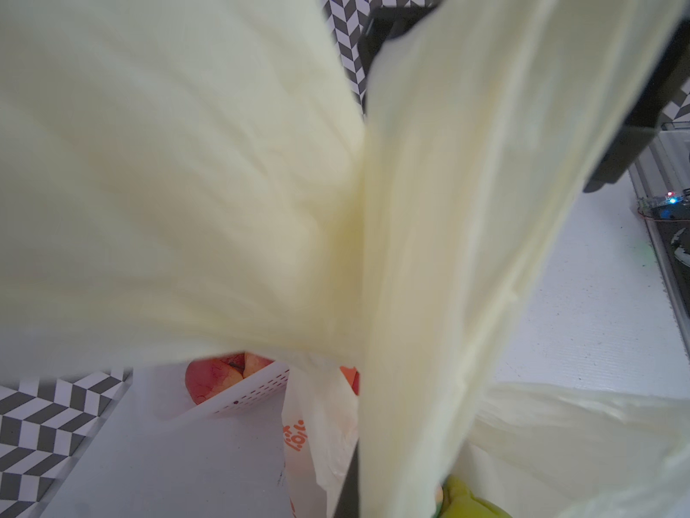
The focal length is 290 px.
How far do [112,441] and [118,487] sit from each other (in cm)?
6.3

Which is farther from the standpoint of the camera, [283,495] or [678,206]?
[678,206]

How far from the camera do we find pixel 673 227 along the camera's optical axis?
0.376 meters

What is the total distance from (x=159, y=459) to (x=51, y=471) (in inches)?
6.21

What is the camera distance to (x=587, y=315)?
33.8cm

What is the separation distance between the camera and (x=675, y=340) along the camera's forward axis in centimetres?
29.6

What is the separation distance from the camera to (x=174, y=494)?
340 mm

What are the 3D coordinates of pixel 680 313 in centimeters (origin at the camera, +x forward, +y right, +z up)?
(31.0, 40.2, -5.8)

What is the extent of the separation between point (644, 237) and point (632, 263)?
5.5 cm

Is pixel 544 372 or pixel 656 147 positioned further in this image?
pixel 656 147

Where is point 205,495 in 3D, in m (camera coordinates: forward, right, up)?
(0.330, -0.162, -0.257)

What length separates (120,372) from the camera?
46.9 centimetres

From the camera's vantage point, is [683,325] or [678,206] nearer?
[683,325]

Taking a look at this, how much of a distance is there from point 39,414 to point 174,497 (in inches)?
8.23

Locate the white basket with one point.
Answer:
(249, 394)

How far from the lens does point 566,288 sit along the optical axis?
367mm

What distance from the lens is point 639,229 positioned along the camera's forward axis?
39.3 centimetres

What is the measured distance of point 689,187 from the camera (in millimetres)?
415
